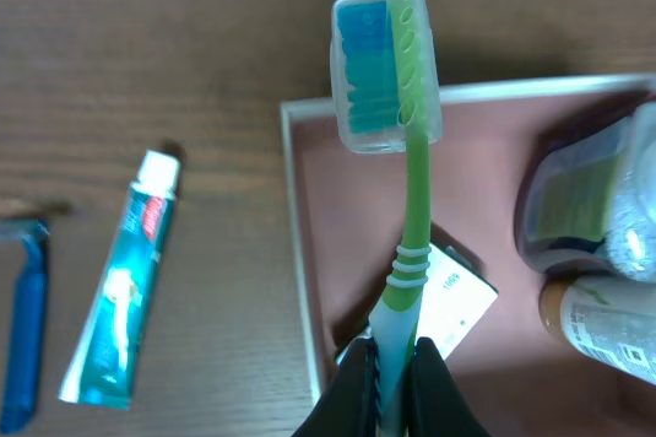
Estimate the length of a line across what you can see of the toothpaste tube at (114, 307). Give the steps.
Physical size ≈ 14.3 cm
Edge pixels: (93, 404), (149, 151)
Size in the image = √((149 − 93)² + (404 − 151)²) = 259 px
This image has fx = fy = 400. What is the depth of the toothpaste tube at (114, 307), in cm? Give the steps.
Depth = focal length × physical size ÷ size in the image = 400 × 14.3 ÷ 259 = 22.1 cm
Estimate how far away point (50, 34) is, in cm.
23.6
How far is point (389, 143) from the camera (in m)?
0.10
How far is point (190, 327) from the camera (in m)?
0.23
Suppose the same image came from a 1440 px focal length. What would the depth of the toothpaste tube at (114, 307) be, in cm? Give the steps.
Depth = focal length × physical size ÷ size in the image = 1440 × 14.3 ÷ 259 = 79.5 cm
